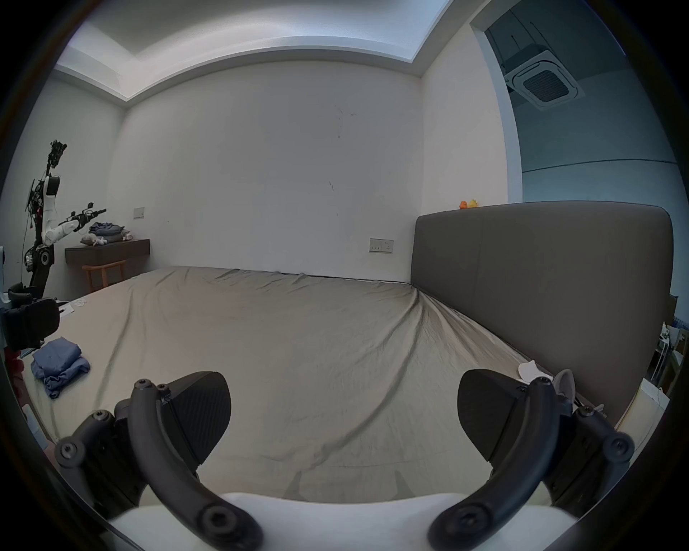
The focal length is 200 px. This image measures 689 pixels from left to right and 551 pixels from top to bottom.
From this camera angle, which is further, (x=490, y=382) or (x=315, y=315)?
(x=315, y=315)

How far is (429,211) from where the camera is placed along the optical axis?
1.300 meters

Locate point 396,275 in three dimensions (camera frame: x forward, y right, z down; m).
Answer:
(1.503, 0.390, -0.001)

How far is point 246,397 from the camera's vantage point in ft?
1.065

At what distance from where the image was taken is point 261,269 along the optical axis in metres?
1.403

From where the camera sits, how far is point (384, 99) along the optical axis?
1.201m

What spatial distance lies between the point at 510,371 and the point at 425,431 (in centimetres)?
34.7

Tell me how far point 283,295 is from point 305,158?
978 millimetres

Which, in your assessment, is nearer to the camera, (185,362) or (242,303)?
(185,362)

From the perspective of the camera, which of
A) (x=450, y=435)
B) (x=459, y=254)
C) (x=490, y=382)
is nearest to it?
(x=490, y=382)

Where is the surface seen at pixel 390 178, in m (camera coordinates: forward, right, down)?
(1.349, 0.331, -0.705)

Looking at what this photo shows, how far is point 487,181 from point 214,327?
1243mm

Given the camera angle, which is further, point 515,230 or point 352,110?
point 352,110

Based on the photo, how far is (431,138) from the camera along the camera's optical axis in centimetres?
119.2

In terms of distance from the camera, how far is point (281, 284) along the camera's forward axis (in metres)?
1.130

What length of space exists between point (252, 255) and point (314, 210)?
55.6 centimetres

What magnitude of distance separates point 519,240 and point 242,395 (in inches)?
34.65

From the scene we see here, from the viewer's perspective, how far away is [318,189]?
4.347 ft

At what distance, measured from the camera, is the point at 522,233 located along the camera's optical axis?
0.496 meters

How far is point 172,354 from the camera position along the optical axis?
37.9 cm

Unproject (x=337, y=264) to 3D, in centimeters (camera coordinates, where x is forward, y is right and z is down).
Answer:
(144.7, -5.3, -8.0)

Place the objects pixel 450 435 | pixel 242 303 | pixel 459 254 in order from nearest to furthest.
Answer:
pixel 450 435, pixel 242 303, pixel 459 254

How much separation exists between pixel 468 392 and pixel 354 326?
630 millimetres
